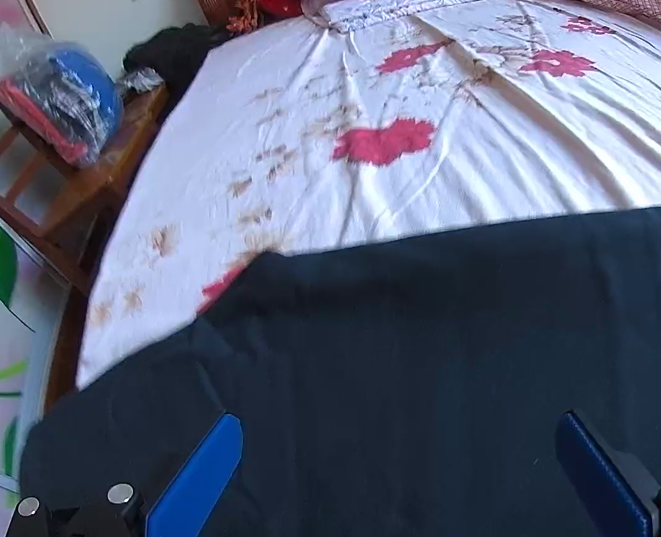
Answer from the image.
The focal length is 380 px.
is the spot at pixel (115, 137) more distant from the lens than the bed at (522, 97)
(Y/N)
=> Y
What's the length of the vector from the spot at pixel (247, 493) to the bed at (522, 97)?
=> 426 millimetres
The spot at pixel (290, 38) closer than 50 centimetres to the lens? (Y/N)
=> N
